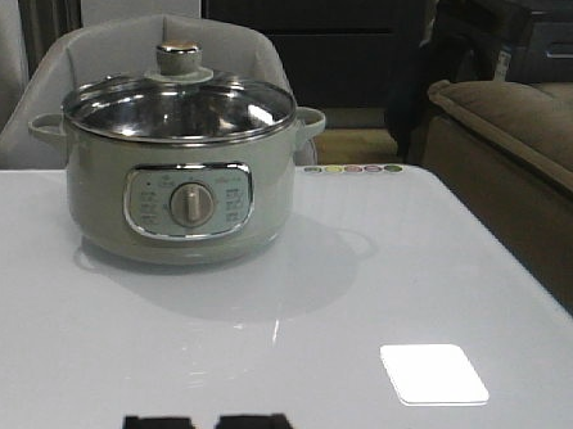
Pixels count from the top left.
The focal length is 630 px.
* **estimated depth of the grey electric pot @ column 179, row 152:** 56.3 cm.
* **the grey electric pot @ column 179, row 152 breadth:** 25.5 cm.
